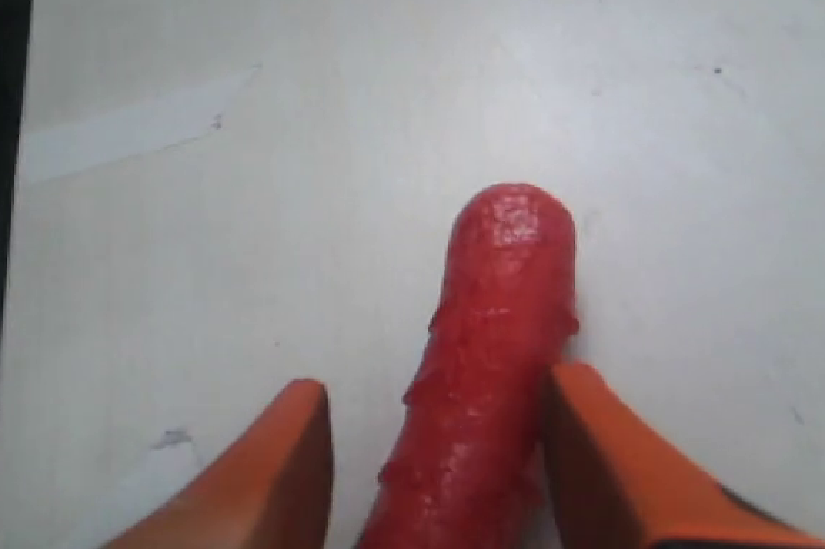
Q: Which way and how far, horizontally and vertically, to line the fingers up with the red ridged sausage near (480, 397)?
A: Translate 0.6 cm right and 0.6 cm up.
